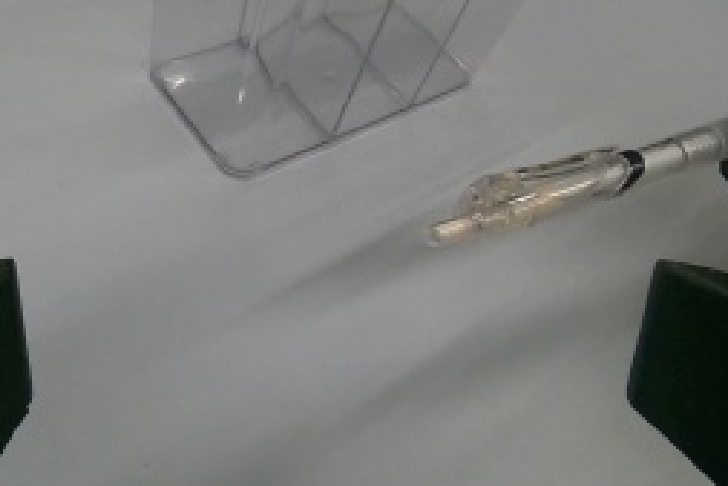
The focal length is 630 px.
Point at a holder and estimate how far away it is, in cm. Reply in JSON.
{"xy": [326, 50], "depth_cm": 18.1}
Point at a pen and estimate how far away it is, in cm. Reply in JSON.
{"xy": [545, 191], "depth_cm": 15.0}
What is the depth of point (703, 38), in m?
0.34
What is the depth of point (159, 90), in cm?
22.2
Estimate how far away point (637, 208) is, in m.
0.25
